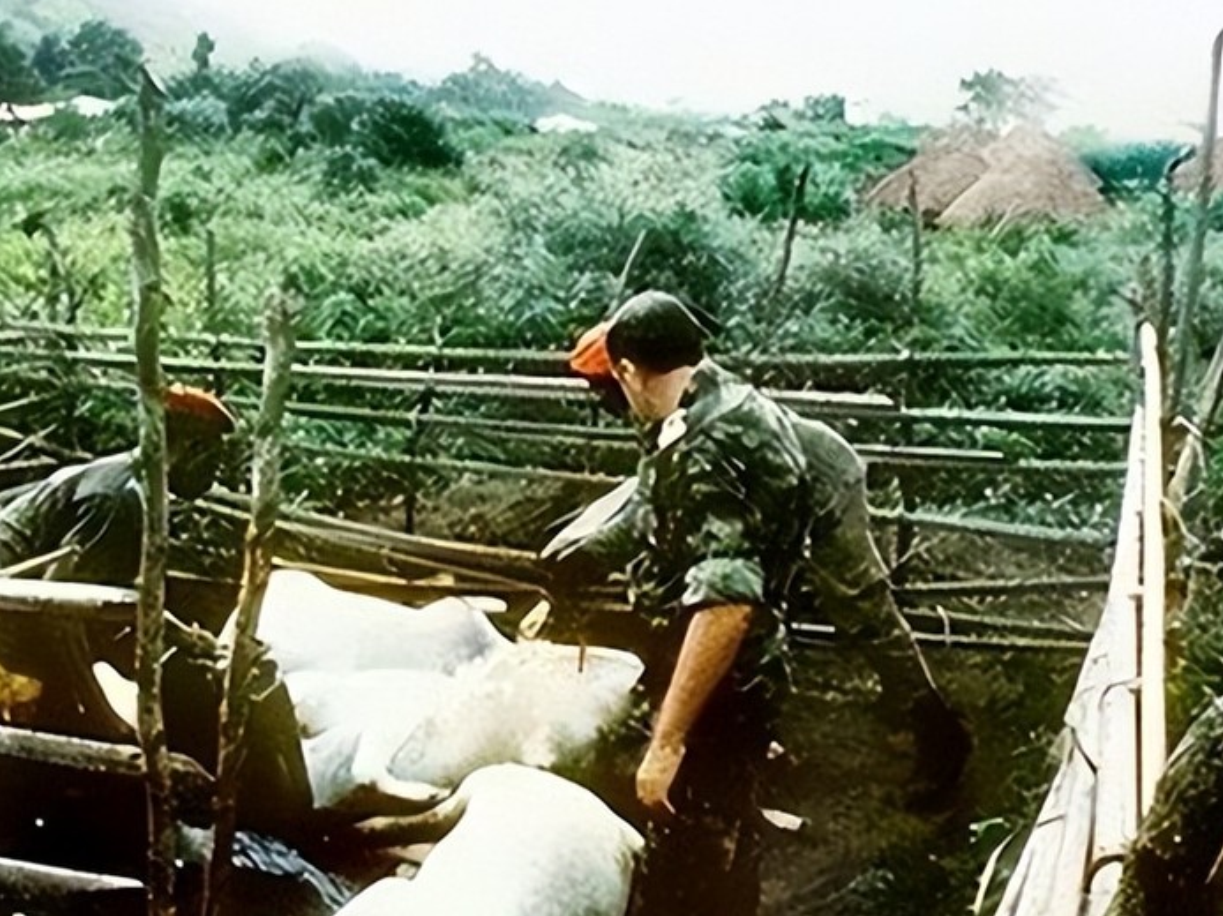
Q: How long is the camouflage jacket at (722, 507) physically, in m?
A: 0.70
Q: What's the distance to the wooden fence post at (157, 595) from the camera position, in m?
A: 2.58
